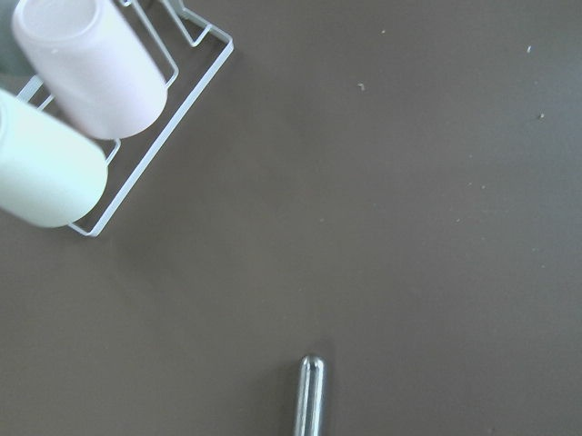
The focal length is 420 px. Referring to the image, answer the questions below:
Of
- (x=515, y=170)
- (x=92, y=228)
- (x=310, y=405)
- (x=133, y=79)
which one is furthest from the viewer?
(x=515, y=170)

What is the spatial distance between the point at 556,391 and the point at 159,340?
0.354 meters

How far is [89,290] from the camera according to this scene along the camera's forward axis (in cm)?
37.1

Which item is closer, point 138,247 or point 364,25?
point 138,247

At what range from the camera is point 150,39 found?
1.335 ft

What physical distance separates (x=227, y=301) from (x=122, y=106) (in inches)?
7.22

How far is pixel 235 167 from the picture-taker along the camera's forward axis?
0.392 metres

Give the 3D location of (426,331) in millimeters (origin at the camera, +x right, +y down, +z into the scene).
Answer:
(121, 99, 377)

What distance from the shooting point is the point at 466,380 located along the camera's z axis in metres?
0.372

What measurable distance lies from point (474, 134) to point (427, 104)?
0.053 m

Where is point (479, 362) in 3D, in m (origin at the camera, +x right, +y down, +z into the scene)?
(0.167, 0.126, 0.375)

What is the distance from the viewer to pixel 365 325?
37.5 cm

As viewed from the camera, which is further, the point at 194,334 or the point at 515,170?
the point at 515,170

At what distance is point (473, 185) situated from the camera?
0.399 m

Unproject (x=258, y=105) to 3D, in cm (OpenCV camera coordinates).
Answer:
(-3.1, -10.9, 40.2)

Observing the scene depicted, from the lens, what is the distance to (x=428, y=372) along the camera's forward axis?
37.2 cm

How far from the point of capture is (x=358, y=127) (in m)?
0.403

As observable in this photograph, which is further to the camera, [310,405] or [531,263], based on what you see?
[531,263]

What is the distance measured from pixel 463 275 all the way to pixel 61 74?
0.351 metres

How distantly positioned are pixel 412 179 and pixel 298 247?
0.125m

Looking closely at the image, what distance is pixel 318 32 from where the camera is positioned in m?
0.415

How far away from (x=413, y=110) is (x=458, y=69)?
0.064 m

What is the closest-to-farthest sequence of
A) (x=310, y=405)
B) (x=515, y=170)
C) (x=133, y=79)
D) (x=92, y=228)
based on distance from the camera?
1. (x=133, y=79)
2. (x=310, y=405)
3. (x=92, y=228)
4. (x=515, y=170)
